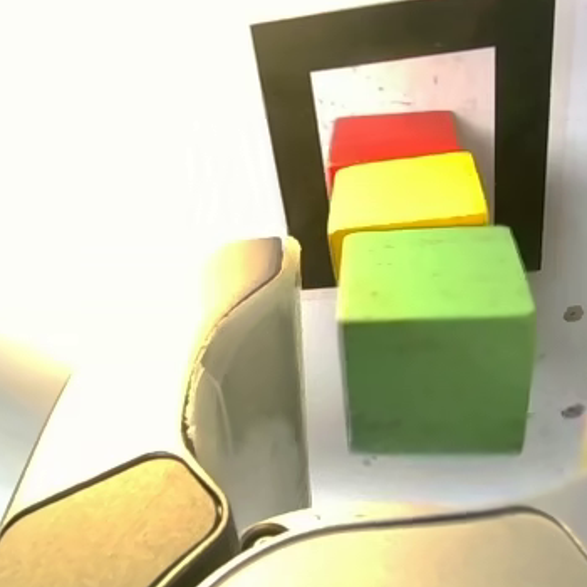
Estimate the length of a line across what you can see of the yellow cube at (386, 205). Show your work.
True size ≈ 4.6 cm
Opposite edges: (327, 227), (477, 173)
Apparent size = √((477 - 327)² + (227 - 173)²) = 159 px
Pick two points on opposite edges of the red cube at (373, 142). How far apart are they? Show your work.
True size ≈ 4.6 cm
Opposite edges: (329, 157), (454, 117)
Apparent size = √((454 - 329)² + (157 - 117)²) = 131 px
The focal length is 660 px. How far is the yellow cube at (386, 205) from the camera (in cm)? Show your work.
Depth = focal length · true size / apparent size = 660 · 4.6 / 159 = 19.1 cm
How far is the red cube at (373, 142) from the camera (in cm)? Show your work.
Depth = focal length · true size / apparent size = 660 · 4.6 / 131 = 23.2 cm
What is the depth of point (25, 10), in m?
0.223
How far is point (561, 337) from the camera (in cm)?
27.7
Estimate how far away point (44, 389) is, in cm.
32.8
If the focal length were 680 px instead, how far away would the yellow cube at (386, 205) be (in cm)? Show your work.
Depth = focal length · true size / apparent size = 680 · 4.6 / 159 = 19.7 cm
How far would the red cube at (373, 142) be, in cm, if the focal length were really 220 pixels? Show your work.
Depth = focal length · true size / apparent size = 220 · 4.6 / 131 = 7.7 cm
